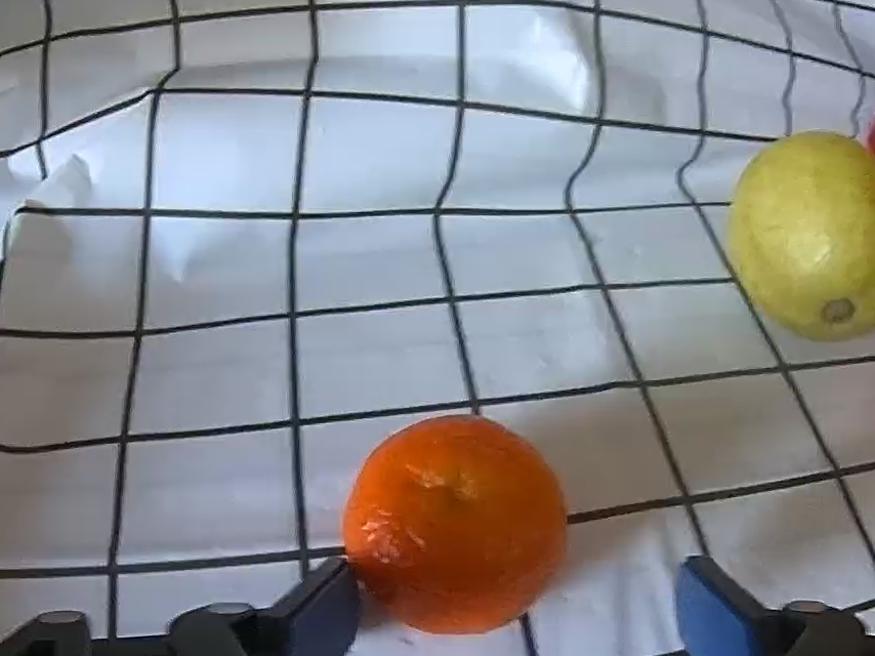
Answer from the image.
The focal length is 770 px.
<question>If you reflected this image in a mirror held along its side edge, would the reflection show the orange seen at (x=452, y=525) to the right or left of the yellow-green fruit seen at (x=822, y=224)? Return JSON.</question>
<answer>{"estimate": "right"}</answer>
<question>Which horizontal direction in the camera image points from the yellow-green fruit seen at (x=822, y=224) toward the orange seen at (x=452, y=525): left or right? Return JSON.</question>
<answer>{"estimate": "left"}</answer>
